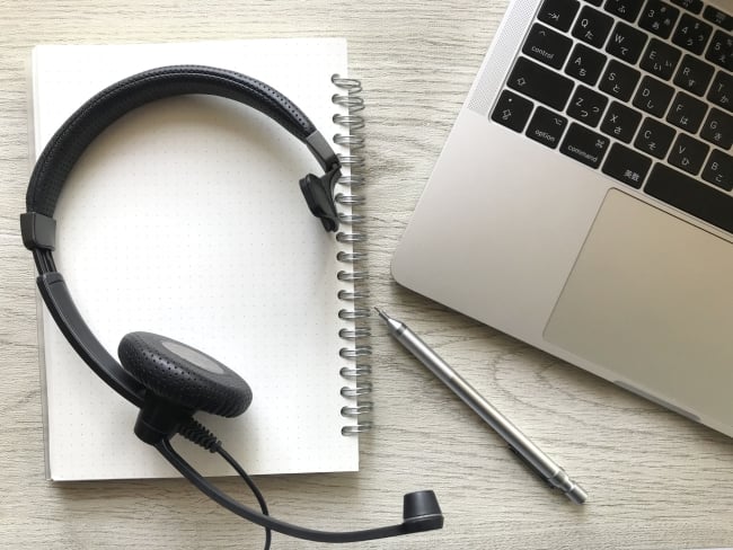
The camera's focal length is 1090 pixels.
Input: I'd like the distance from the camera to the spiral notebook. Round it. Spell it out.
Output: Fifty-three centimetres
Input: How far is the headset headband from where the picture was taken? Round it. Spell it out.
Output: Fifty-two centimetres
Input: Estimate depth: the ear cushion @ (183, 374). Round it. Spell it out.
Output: Forty-seven centimetres
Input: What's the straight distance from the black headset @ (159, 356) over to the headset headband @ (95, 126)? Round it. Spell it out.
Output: Twelve centimetres
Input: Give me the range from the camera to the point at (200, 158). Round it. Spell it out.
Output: Fifty-three centimetres
